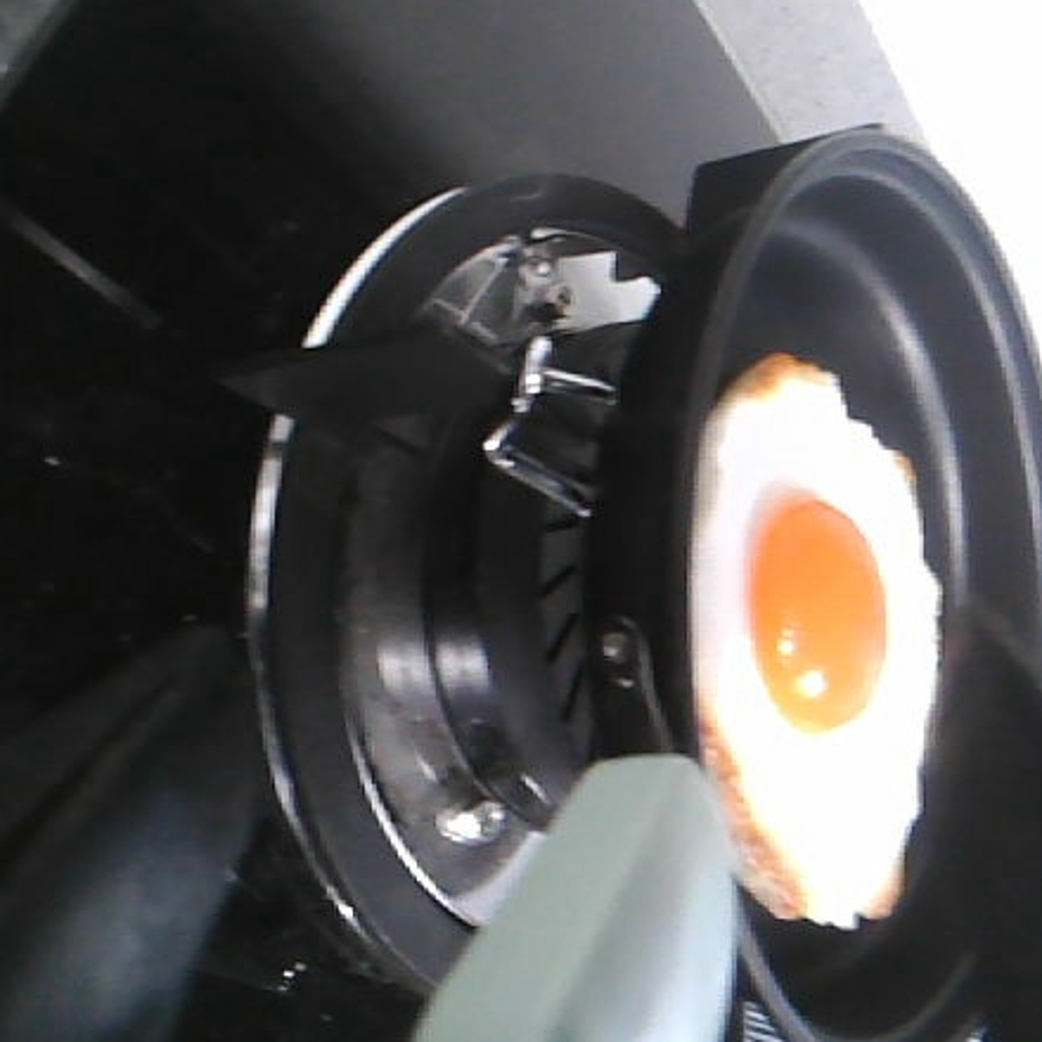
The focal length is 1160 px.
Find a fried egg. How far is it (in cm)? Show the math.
Pixel: (815, 590)
Edges: (814, 365), (814, 920)
Size in pixels = 920 - 365 = 555 px
True size ≈ 9.9 cm
Depth = focal length · true size / size in pixels = 1160 · 9.9 / 555 = 20.7 cm
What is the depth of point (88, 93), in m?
0.182
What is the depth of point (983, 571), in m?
0.283
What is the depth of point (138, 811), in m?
0.088
